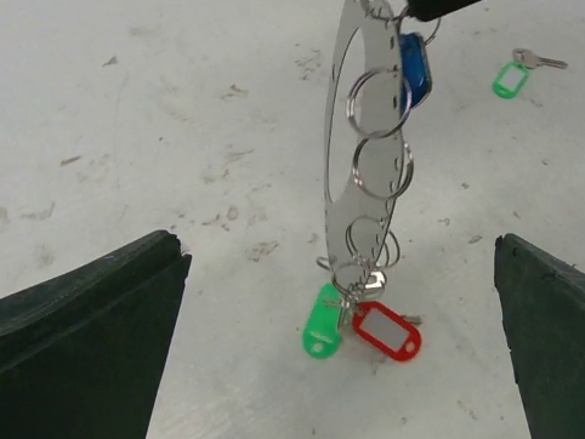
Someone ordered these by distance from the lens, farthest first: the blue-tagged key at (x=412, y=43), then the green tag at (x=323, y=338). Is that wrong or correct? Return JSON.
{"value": "wrong"}
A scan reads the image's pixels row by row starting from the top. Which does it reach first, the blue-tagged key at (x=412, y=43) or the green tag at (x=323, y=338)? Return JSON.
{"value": "the blue-tagged key"}
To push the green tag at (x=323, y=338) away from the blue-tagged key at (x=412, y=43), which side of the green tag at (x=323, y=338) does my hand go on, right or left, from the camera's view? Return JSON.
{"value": "right"}
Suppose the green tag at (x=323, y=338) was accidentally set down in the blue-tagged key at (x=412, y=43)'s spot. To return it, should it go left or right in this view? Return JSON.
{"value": "left"}
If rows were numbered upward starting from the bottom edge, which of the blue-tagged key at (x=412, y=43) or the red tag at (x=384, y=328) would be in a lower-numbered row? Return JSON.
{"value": "the red tag"}
